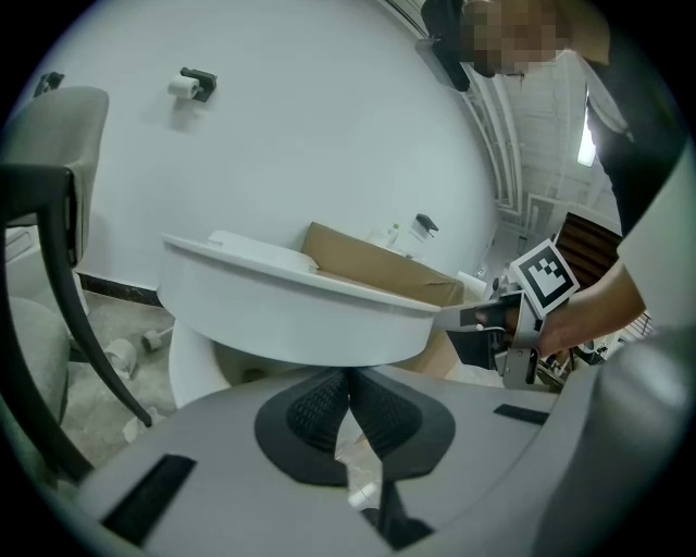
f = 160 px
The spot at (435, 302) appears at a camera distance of 301 millimeters.
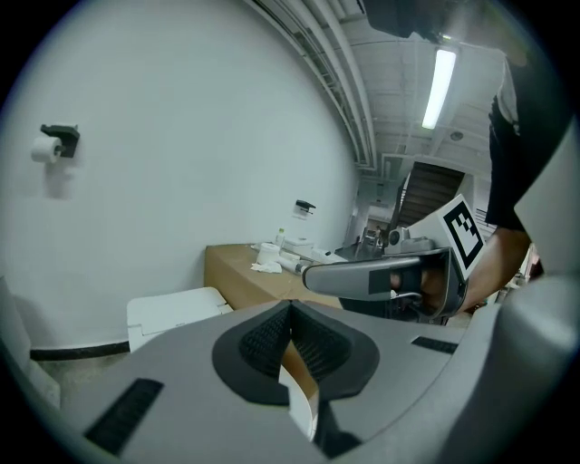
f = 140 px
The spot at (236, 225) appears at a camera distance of 873 millimeters.
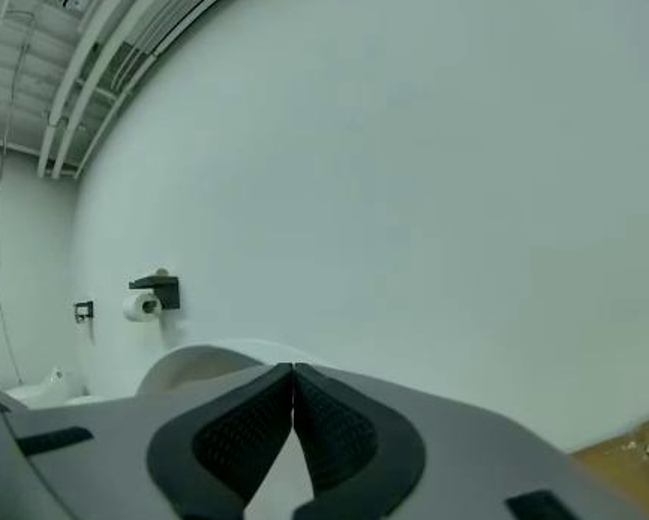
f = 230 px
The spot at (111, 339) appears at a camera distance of 815 millimeters.
